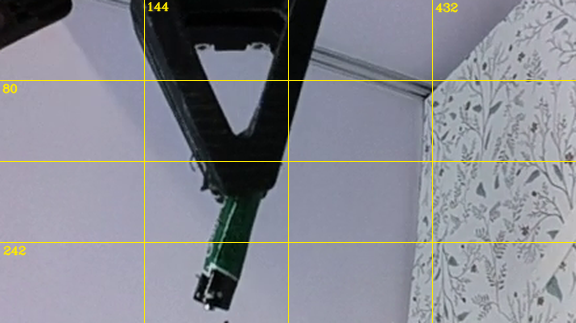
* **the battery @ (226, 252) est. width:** 1.0 cm
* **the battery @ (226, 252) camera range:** 11.2 cm
